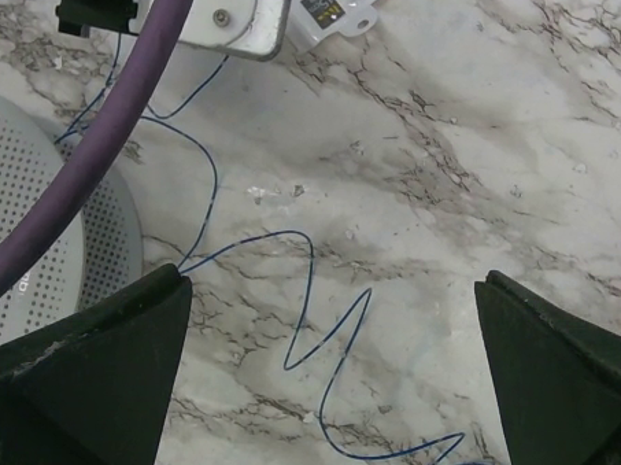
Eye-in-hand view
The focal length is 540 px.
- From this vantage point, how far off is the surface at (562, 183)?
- ~30.7 cm.
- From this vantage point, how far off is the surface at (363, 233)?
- ~32.2 cm.
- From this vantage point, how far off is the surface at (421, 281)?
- ~31.4 cm.
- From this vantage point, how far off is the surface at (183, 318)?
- ~15.0 cm.
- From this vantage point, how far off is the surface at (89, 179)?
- ~11.1 cm.
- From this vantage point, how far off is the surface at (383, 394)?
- ~31.1 cm.
